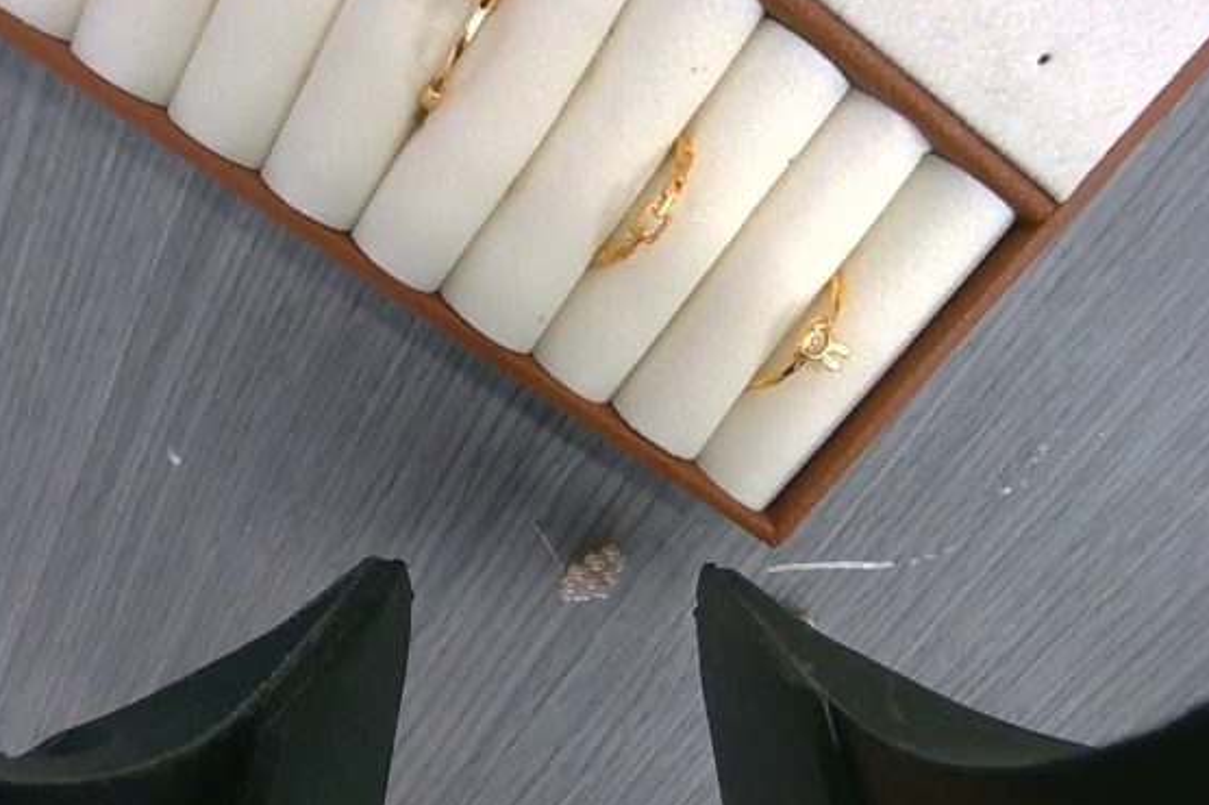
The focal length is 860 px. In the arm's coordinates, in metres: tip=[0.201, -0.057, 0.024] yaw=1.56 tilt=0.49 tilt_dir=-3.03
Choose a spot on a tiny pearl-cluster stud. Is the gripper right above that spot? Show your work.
Tiny pearl-cluster stud: at (594, 573)
Going straight down, the gripper lands at: (556, 538)
Gap right in the picture: about 0.008 m
Gap up in the picture: about -0.002 m
Picture right, in the arm's axes = (cos(yaw), sin(yaw)) = (cos(1.56), sin(1.56)) = (0.011, 1.000)
Picture up, in the arm's axes = (-sin(yaw), cos(yaw)) = (-1.000, 0.011)
Move = gap right * picture right + gap up * picture up = 0.008 * (0.011, 1.000) + (-0.002) * (-1.000, 0.011) = (0.002, 0.008) m
Goal = tip + move = (0.201, -0.057) + (0.002, 0.008) = (0.203, -0.049) m
Distance to move = sqrt(0.002^2 + 0.008^2) = 0.008 m
Lined up (within 0.02 m)? 0.008 < 0.02, so yes
